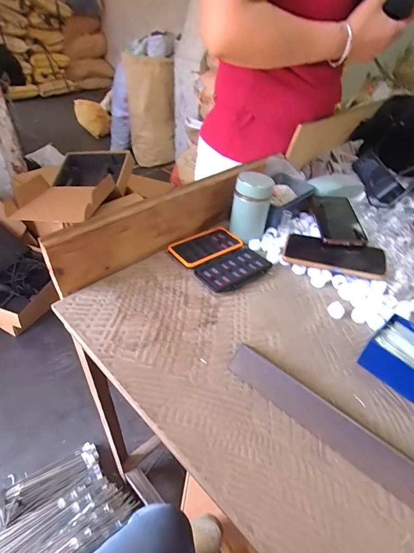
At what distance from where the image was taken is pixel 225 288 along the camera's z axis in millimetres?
511

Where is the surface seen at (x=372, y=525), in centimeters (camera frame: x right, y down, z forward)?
(14.7, 22.2, 28.9)

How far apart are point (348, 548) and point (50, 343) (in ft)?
4.198

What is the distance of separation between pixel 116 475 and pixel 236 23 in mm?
1169

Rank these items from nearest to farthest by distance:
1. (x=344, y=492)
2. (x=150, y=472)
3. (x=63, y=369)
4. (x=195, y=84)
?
(x=344, y=492)
(x=150, y=472)
(x=63, y=369)
(x=195, y=84)

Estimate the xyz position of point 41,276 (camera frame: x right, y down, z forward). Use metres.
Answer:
(-0.713, 0.001, 1.395)

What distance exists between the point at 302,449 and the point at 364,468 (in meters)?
0.061

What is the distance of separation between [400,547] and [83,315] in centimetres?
42.3

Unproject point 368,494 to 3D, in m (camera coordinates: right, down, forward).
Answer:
(0.153, 0.206, 0.307)

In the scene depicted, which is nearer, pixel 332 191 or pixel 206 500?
pixel 332 191

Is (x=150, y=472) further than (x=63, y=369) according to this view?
No

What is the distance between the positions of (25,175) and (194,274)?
155.2 cm

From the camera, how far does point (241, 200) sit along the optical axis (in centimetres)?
58.5

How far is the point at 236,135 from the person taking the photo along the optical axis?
0.713 meters

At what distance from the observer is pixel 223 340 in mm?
442

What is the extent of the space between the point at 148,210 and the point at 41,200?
116.7 centimetres

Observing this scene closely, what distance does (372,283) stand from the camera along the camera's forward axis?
52.2 centimetres

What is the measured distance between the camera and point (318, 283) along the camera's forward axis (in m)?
0.542

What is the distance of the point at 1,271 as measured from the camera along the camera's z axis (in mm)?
1345

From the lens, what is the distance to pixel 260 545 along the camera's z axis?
274mm

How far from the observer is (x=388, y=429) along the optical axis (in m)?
0.364

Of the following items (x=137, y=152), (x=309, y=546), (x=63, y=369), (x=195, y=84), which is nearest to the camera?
(x=309, y=546)
